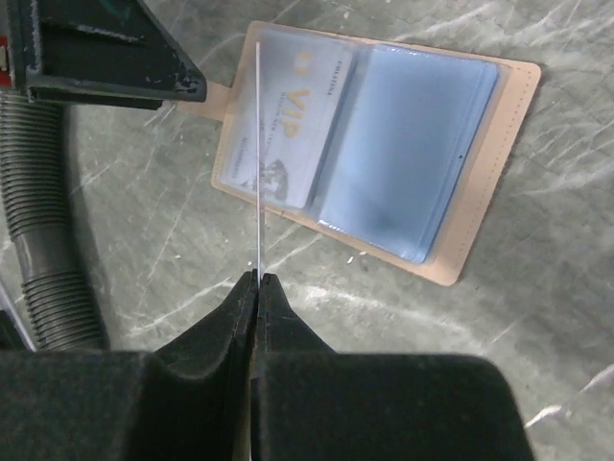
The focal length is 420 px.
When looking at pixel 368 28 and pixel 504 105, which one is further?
pixel 368 28

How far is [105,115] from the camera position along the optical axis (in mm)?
321

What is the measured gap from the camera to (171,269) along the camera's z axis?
295mm

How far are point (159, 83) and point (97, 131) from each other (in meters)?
0.170

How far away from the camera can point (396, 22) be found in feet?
0.699

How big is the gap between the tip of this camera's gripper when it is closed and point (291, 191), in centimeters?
9.4

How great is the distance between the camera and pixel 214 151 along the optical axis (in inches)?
10.68

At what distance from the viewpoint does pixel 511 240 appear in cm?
19.6

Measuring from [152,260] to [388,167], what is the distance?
0.623 feet

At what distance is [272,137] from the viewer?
235 millimetres

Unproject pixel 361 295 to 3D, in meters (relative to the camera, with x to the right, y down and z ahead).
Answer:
(0.029, 0.035, 0.230)

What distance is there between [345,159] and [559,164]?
0.310 feet

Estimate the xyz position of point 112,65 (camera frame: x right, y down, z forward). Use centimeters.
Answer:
(-8.6, -7.3, 17.6)

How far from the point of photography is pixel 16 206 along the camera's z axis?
0.314 meters

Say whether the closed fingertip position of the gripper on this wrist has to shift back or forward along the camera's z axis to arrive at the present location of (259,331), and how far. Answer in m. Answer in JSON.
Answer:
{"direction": "back", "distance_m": 0.058}

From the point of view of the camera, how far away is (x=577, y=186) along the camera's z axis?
0.601ft

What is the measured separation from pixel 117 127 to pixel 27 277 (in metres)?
0.137

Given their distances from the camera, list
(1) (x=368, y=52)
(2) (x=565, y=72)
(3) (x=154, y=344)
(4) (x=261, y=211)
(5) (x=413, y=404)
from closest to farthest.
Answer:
(5) (x=413, y=404) < (2) (x=565, y=72) < (1) (x=368, y=52) < (4) (x=261, y=211) < (3) (x=154, y=344)

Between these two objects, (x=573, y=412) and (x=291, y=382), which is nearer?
(x=291, y=382)

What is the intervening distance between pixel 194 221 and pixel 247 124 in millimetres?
81

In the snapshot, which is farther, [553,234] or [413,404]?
[553,234]

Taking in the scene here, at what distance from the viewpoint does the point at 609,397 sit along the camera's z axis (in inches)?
7.17

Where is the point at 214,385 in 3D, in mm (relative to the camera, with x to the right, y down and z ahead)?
(-10, 17, 46)

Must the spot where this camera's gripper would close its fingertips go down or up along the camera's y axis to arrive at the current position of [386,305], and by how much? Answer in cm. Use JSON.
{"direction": "down", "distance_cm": 2.2}

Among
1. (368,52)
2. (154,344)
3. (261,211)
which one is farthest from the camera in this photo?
(154,344)

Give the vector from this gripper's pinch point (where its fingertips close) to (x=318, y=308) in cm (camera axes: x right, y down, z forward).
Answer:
(2.3, 2.7, 9.3)

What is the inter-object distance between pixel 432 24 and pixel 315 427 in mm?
218
